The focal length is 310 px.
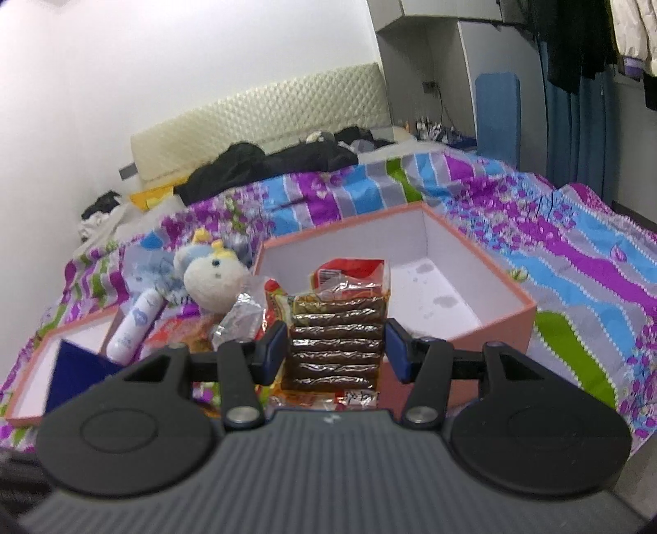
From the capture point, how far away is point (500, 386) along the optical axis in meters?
0.061

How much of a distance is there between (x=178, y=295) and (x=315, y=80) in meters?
1.737

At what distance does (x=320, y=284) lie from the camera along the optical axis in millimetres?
162

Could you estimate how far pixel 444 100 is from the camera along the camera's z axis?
1.917m

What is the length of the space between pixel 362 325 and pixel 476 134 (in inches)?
78.30

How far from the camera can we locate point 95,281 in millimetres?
764

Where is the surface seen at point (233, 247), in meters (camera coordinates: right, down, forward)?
(-0.235, -0.016, 0.696)

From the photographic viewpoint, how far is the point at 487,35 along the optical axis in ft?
4.617

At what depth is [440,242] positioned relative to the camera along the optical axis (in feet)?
1.642

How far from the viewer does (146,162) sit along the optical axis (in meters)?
1.832

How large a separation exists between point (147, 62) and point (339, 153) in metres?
1.791

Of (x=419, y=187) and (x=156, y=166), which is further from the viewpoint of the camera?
(x=156, y=166)

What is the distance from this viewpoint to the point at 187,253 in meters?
0.584

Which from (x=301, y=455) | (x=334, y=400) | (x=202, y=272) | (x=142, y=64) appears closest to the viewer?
(x=301, y=455)

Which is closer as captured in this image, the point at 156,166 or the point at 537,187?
the point at 537,187

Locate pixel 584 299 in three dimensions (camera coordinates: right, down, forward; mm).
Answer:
(396, 73, 355)

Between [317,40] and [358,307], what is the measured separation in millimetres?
2214

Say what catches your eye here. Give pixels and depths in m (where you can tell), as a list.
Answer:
- white plush toy (213, 283): 0.503 m
- white bottle (134, 325): 0.529 m
- pink box lid (37, 369)
